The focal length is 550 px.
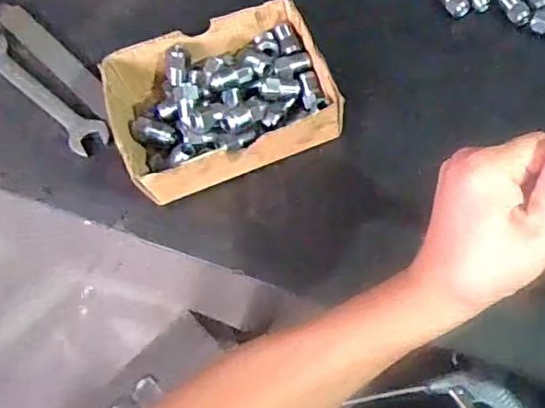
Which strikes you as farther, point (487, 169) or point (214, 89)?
point (214, 89)

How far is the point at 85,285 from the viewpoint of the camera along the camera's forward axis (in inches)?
45.26

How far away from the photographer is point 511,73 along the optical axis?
1.544 feet

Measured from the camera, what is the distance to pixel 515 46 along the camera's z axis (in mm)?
474

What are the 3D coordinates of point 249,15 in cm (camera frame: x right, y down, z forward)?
(-1.8, -16.6, 48.0)

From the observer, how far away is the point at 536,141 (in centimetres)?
27.0

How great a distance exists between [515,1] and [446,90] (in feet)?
0.357

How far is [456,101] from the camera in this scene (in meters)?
0.479

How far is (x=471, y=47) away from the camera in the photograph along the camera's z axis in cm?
48.8

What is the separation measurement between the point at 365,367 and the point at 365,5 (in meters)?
0.352

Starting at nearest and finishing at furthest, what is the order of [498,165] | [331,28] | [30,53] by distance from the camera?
1. [498,165]
2. [331,28]
3. [30,53]

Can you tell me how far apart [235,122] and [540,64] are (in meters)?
0.277

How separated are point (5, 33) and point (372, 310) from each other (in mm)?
472

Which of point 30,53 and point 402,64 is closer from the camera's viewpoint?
point 402,64

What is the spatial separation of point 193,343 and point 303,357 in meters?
0.403

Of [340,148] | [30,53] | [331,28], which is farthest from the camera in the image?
[30,53]

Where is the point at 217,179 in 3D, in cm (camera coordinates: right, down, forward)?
(-4.1, -2.1, 44.9)

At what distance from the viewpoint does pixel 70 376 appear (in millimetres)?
1126

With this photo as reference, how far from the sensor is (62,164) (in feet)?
1.688

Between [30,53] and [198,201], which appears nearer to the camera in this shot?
[198,201]

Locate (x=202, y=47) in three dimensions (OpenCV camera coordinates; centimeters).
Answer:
(-5.8, -13.6, 48.1)

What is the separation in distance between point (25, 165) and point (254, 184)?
0.674 ft

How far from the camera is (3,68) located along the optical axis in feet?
1.831
